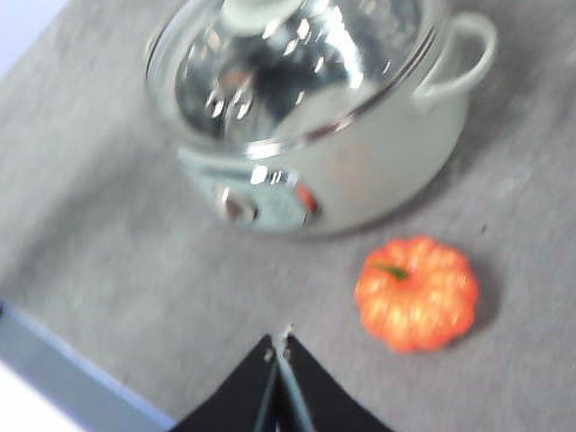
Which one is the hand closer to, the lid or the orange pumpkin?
Comparing distances from the fingertips to the lid and to the orange pumpkin, the shorter one belongs to the orange pumpkin.

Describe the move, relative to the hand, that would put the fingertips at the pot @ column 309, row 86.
The hand-frame displacement from the fingertips to the pot is 33 mm right, 29 mm up and 445 mm forward.

